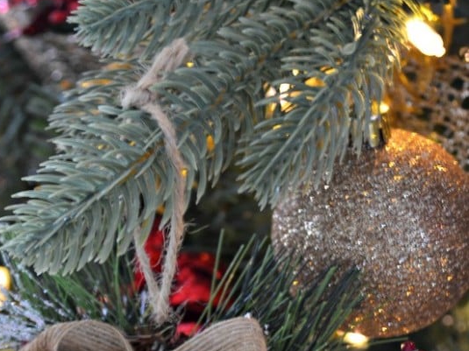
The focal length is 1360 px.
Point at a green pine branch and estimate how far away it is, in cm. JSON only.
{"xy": [209, 94], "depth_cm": 42.1}
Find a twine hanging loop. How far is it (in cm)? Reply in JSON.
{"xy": [180, 171], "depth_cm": 41.2}
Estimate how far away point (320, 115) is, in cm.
40.8
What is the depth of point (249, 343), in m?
0.415
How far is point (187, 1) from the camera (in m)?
0.432
